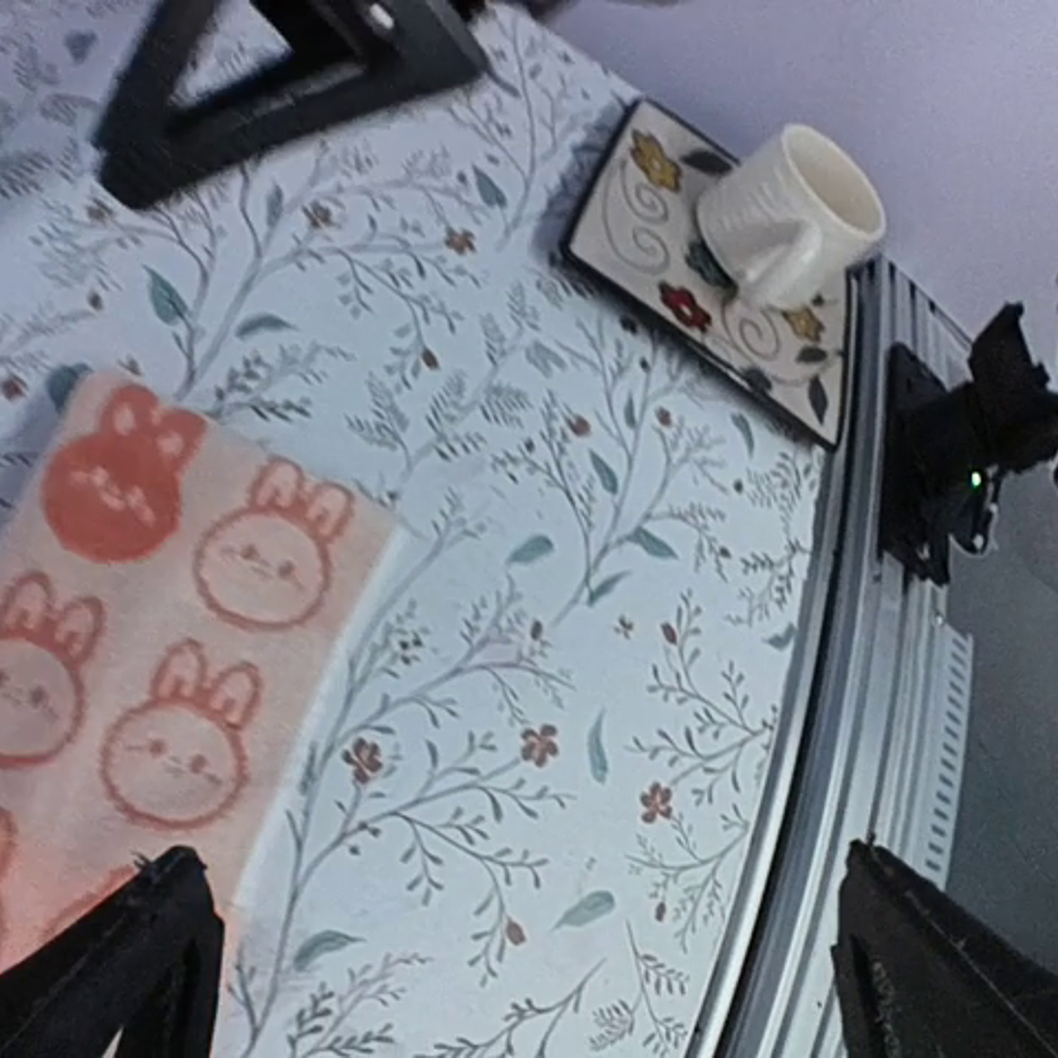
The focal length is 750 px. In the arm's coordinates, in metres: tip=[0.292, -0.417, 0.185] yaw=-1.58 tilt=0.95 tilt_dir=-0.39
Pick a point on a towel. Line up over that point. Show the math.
Towel: pixel (117, 693)
Spot straight below the gripper: (298, 847)
Offset right in the image ≈ -0.067 m
Offset up in the image ≈ 0.045 m
Image right, in the arm's axes = (cos(yaw), sin(yaw)) = (cos(-1.58), sin(-1.58)) = (-0.009, -1.000)
Image up, in the arm's axes = (-sin(yaw), cos(yaw)) = (1.000, -0.009)
Move = offset right * image right + offset up * image up = -0.067 * (-0.009, -1.000) + 0.045 * (1.000, -0.009) = (0.046, 0.067) m
New position = tip + move = (0.292, -0.417) + (0.046, 0.067) = (0.338, -0.350) m
Distance to move = sqrt(0.046^2 + 0.067^2) = 0.081 m
Lined up already (within 0.02 m)? 0.081 >= 0.02, so no
